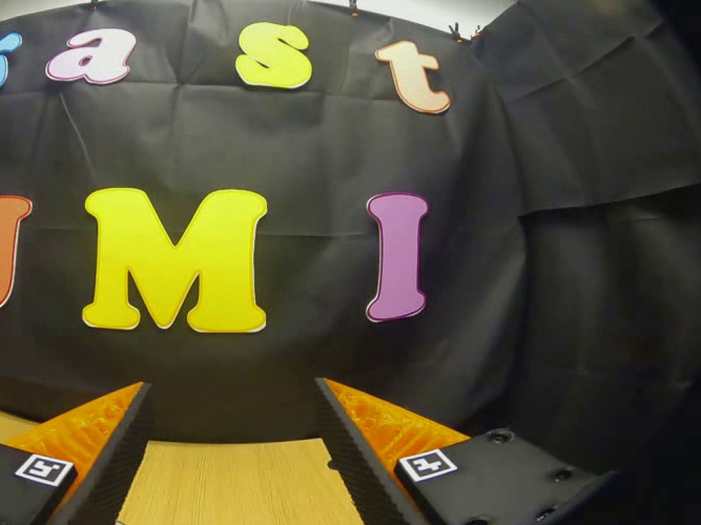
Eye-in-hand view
Checking: how far is point column 353, row 189 from my camera right now?
In camera coordinates, point column 353, row 189 has a depth of 73.1 cm.
From point column 236, row 459, how far is point column 70, row 202?
The distance from point column 236, row 459 to point column 70, row 202 is 74.3 cm.
Ranking point column 380, row 45 and point column 114, row 237 by distance from the camera, which comes out farther?
From the camera's viewpoint, the farther of point column 380, row 45 and point column 114, row 237 is point column 380, row 45.
In terms of distance to the camera, which is greater: point column 236, row 459 or point column 70, row 202?
Of the two, point column 236, row 459 and point column 70, row 202, the farther is point column 236, row 459.
what is distance of point column 6, row 170 to the camera
The depth at point column 6, row 170 is 39.9 cm.
Estimate the distance between the camera and point column 408, row 333.
The camera sees point column 408, row 333 at a depth of 79.7 cm.
